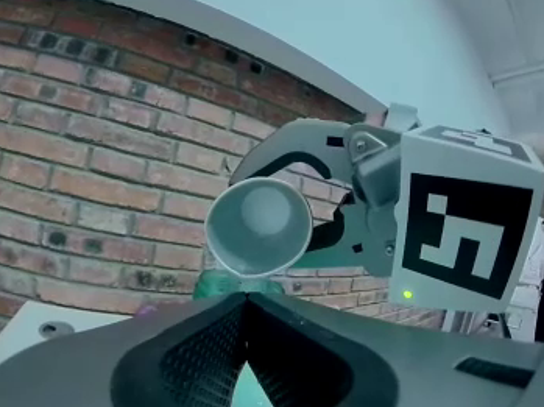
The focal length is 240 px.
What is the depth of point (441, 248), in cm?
8.8
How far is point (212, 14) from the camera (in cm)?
44.0
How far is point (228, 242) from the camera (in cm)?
17.9
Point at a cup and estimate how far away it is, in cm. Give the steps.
Position in the image: (256, 226)
Edges: (222, 264), (295, 191)
Apparent size = sqrt((295 - 222)**2 + (264 - 191)**2) = 103 px
True size ~ 7.7 cm
Distance from the camera = focal length * true size / apparent size = 240 * 7.7 / 103 = 17.9 cm
